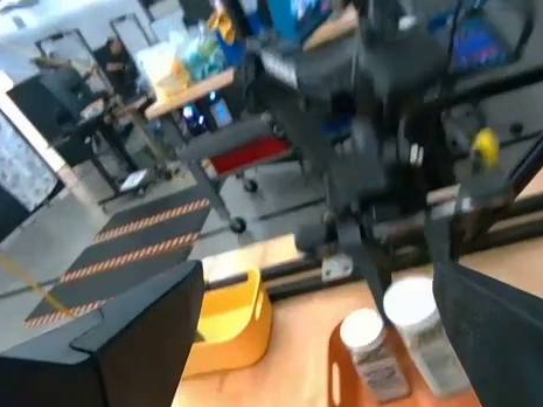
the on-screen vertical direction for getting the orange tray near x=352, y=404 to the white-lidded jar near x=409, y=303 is up
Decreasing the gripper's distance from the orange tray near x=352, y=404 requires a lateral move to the right.
